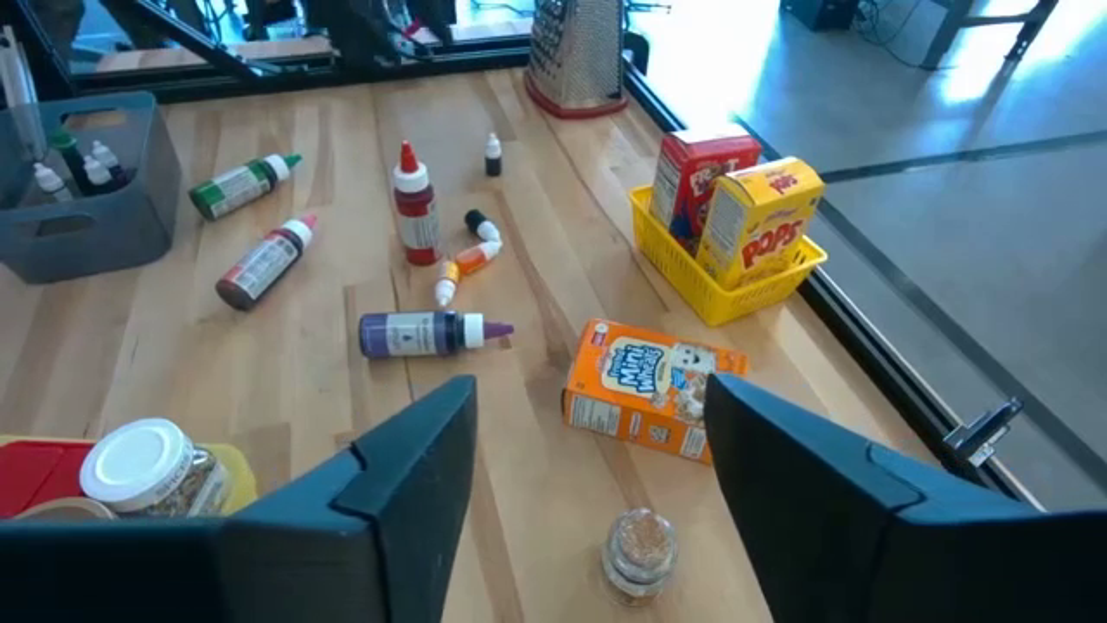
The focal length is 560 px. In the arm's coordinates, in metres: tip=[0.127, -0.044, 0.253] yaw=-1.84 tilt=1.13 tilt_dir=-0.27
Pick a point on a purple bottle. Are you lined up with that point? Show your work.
Purple bottle: at (402, 334)
Spot straight below the gripper: below the image
Error right in the image ≈ -0.127 m
Error up in the image ≈ 0.223 m
Image right, in the arm's axes = (cos(yaw), sin(yaw)) = (cos(-1.84), sin(-1.84)) = (-0.266, -0.964)
Image up, in the arm's axes = (-sin(yaw), cos(yaw)) = (0.964, -0.266)
Move = error right * image right + error up * image up = -0.127 * (-0.266, -0.964) + 0.223 * (0.964, -0.266) = (0.249, 0.063) m
Goal = tip + move = (0.127, -0.044) + (0.249, 0.063) = (0.376, 0.019) m
Distance to move = sqrt(0.249^2 + 0.063^2) = 0.257 m
Lined up (within 0.02 m)? 0.257 >= 0.02, so no
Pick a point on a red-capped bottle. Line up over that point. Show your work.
Red-capped bottle: at (412, 189)
Spot straight below the gripper: below the image
Error right in the image ≈ -0.128 m
Error up in the image ≈ 0.336 m
Image right, in the arm's axes = (cos(yaw), sin(yaw)) = (cos(-1.84), sin(-1.84)) = (-0.266, -0.964)
Image up, in the arm's axes = (-sin(yaw), cos(yaw)) = (0.964, -0.266)
Move = error right * image right + error up * image up = -0.128 * (-0.266, -0.964) + 0.336 * (0.964, -0.266) = (0.358, 0.034) m
Goal = tip + move = (0.127, -0.044) + (0.358, 0.034) = (0.485, -0.010) m
Distance to move = sqrt(0.358^2 + 0.034^2) = 0.360 m
Already lined up (within 0.02 m)? 0.360 >= 0.02, so no
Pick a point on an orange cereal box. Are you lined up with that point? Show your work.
Orange cereal box: at (632, 398)
Spot straight below the gripper: below the image
Error right in the image ≈ 0.043 m
Error up in the image ≈ 0.159 m
Image right, in the arm's axes = (cos(yaw), sin(yaw)) = (cos(-1.84), sin(-1.84)) = (-0.266, -0.964)
Image up, in the arm's axes = (-sin(yaw), cos(yaw)) = (0.964, -0.266)
Move = error right * image right + error up * image up = 0.043 * (-0.266, -0.964) + 0.159 * (0.964, -0.266) = (0.142, -0.084) m
Goal = tip + move = (0.127, -0.044) + (0.142, -0.084) = (0.269, -0.128) m
Distance to move = sqrt(0.142^2 + (-0.084)^2) = 0.165 m
Lined up (within 0.02 m)? 0.165 >= 0.02, so no
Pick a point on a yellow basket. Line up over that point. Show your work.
Yellow basket: at (720, 303)
Spot straight below the gripper: below the image
Error right in the image ≈ 0.127 m
Error up in the image ≈ 0.258 m
Image right, in the arm's axes = (cos(yaw), sin(yaw)) = (cos(-1.84), sin(-1.84)) = (-0.266, -0.964)
Image up, in the arm's axes = (-sin(yaw), cos(yaw)) = (0.964, -0.266)
Move = error right * image right + error up * image up = 0.127 * (-0.266, -0.964) + 0.258 * (0.964, -0.266) = (0.215, -0.191) m
Goal = tip + move = (0.127, -0.044) + (0.215, -0.191) = (0.342, -0.235) m
Distance to move = sqrt(0.215^2 + (-0.191)^2) = 0.288 m
Already lined up (within 0.02 m)? 0.288 >= 0.02, so no
